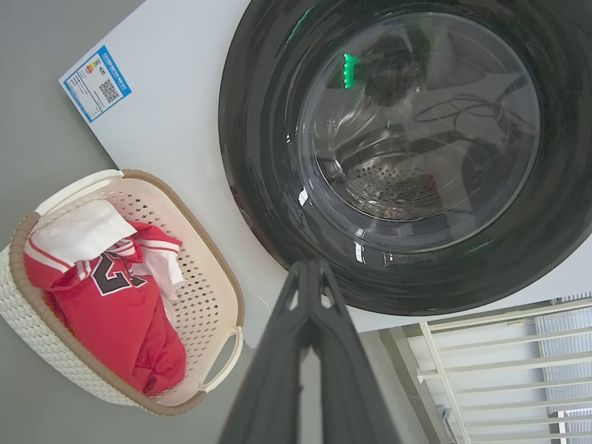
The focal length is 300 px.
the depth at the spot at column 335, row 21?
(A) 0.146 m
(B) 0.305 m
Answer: B
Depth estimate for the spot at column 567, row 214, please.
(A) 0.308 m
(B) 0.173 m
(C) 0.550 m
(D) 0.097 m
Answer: A
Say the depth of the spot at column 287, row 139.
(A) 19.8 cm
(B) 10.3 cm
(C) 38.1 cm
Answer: C
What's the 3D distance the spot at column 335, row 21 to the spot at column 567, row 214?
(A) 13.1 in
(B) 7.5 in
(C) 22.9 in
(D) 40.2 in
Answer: A
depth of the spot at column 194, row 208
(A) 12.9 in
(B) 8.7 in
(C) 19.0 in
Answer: C
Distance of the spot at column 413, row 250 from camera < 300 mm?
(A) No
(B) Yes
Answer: A
